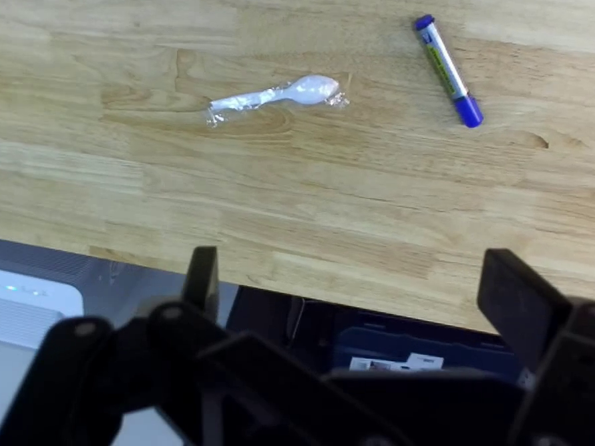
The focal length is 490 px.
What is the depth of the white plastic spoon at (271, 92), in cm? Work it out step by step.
Real size ≈ 11.9 cm
Endpoints: (234, 95), (338, 87)
Apparent size = sqrt((338 - 234)^2 + (95 - 87)^2) = 104 px
Depth = focal length * real size / apparent size = 490 * 11.9 / 104 = 56.1 cm
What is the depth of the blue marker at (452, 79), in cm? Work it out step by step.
Real size ≈ 12.8 cm
Endpoints: (422, 17), (476, 126)
Apparent size = sqrt((476 - 422)^2 + (126 - 17)^2) = 122 px
Depth = focal length * real size / apparent size = 490 * 12.8 / 122 = 51.4 cm
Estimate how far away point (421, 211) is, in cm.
60.0
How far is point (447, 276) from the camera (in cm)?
64.0
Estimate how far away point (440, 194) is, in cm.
58.4
